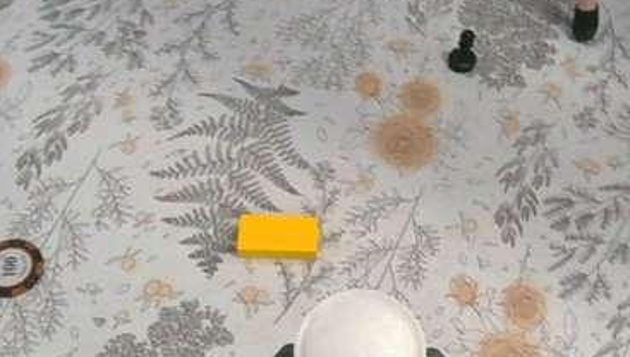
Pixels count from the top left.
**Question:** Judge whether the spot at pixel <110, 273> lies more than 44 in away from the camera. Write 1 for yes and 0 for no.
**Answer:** 0

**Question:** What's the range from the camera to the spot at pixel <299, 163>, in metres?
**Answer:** about 0.510 m

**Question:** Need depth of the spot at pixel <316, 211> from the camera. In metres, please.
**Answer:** about 0.490 m

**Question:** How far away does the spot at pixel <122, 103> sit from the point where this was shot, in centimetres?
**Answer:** about 54.1 cm

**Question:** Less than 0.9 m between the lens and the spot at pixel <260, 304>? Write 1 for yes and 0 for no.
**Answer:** 1

